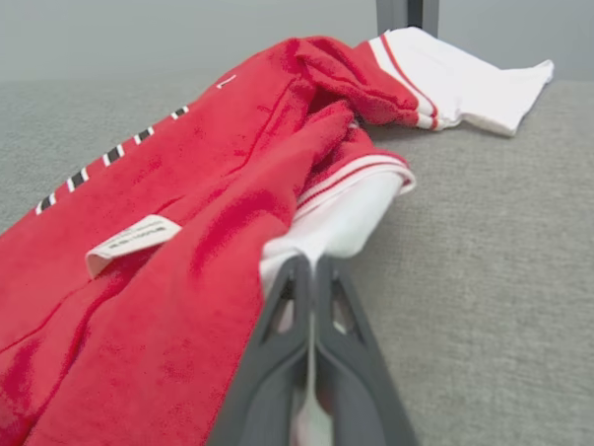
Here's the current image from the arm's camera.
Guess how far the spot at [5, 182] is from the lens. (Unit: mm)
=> It's 276 mm away.
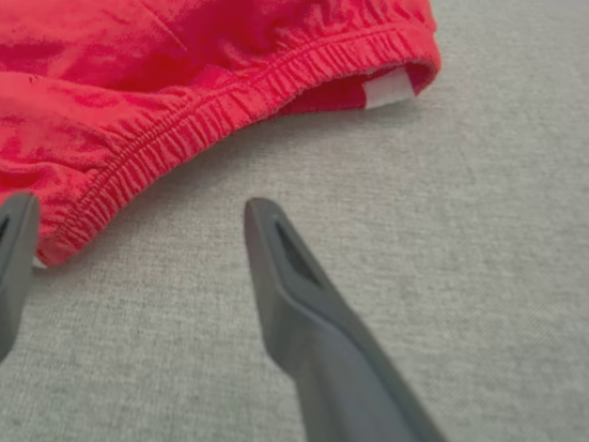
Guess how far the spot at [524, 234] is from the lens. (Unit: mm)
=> It's 193 mm away.
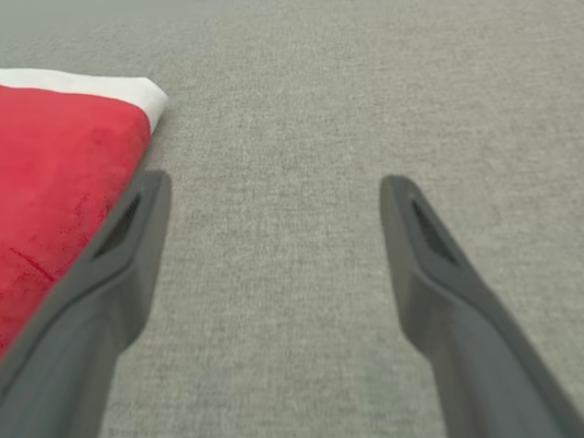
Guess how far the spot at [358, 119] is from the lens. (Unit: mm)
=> It's 220 mm away.
